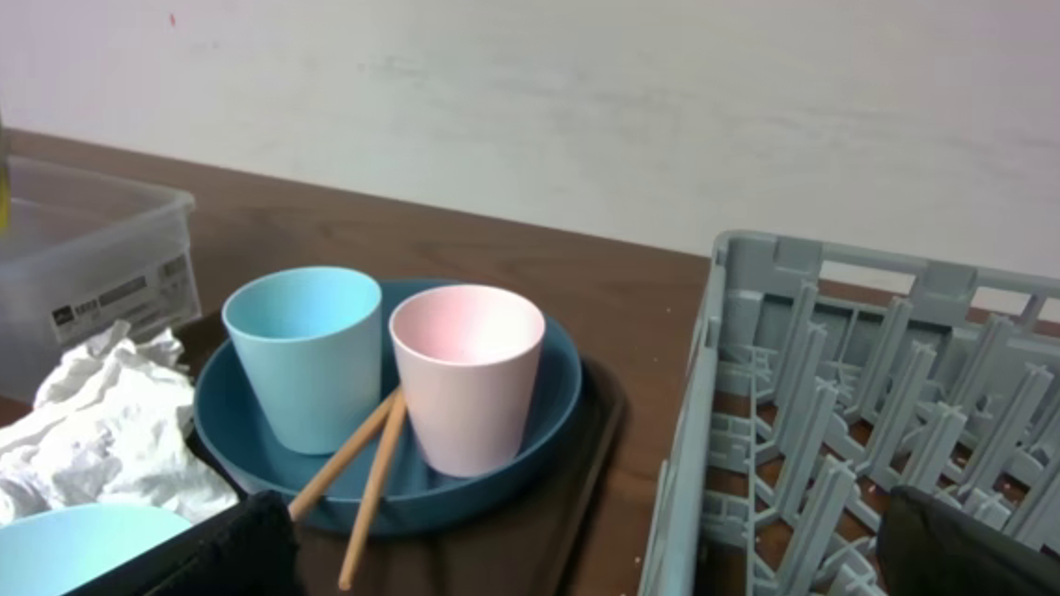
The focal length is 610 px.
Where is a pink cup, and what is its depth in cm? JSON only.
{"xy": [468, 326], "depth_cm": 32.7}
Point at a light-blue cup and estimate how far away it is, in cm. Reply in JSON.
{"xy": [302, 317], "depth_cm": 33.2}
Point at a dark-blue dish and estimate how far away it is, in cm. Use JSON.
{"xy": [431, 500], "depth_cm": 26.6}
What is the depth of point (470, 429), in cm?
28.8
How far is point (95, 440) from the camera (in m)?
0.282
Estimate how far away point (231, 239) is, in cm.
56.7
